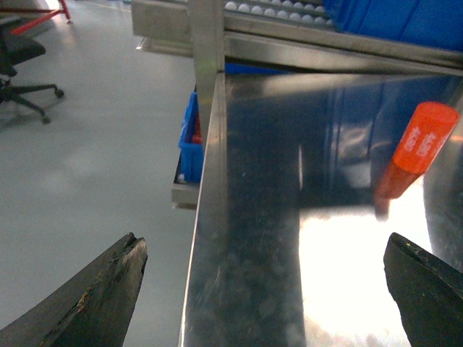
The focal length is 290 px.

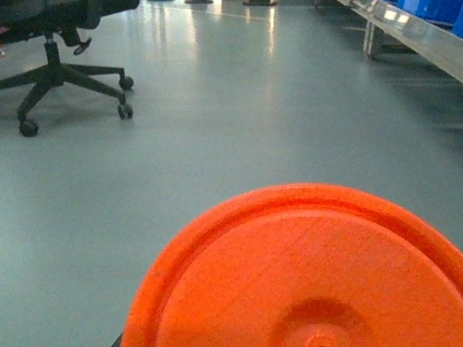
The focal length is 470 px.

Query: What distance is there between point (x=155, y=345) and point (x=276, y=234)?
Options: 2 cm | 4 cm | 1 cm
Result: 2 cm
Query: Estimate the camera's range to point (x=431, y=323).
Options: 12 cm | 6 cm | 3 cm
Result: 6 cm
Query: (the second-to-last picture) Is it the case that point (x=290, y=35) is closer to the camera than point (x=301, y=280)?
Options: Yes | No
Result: No
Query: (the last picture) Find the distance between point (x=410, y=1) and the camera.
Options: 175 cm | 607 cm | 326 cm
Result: 175 cm
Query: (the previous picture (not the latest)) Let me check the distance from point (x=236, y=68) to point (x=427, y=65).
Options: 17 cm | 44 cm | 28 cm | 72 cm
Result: 44 cm
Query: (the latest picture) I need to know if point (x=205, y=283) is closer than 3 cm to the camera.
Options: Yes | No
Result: No
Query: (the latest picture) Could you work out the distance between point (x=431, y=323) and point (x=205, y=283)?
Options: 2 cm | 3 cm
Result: 3 cm
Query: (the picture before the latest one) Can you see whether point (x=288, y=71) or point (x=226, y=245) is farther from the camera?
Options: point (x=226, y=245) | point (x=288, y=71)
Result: point (x=288, y=71)
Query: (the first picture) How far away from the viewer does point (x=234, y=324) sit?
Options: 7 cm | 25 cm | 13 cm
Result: 25 cm
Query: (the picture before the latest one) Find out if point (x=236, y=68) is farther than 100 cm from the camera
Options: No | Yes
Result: No
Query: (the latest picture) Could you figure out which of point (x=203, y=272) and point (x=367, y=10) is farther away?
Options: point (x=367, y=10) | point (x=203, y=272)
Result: point (x=367, y=10)
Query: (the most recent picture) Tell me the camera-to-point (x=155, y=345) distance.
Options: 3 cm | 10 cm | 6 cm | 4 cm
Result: 6 cm
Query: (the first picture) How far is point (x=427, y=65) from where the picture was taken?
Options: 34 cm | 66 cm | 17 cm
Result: 66 cm
